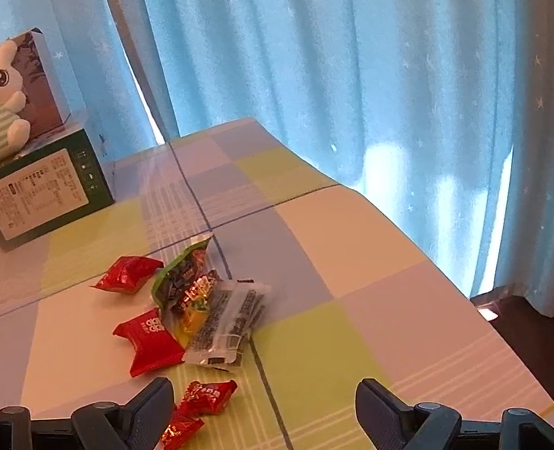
**How far off is the red pack near (151, 341) from whoever took this picture? Use a full sentence.**
Relative to the camera, the red pack near (151, 341) sits at a depth of 30.8 cm.

**How far is the point at (55, 300) from the point at (260, 366)? Use a full sentence.**
The vector from the point at (55, 300) to the point at (260, 366) has a length of 27.2 cm.

